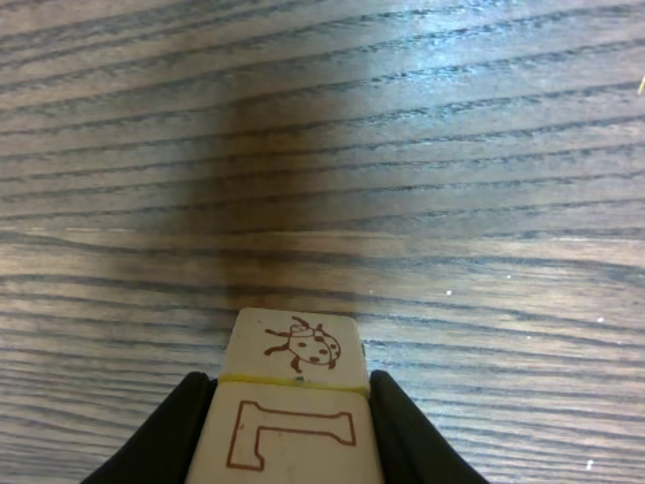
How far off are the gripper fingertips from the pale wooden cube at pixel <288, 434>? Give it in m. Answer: ~0.02 m.
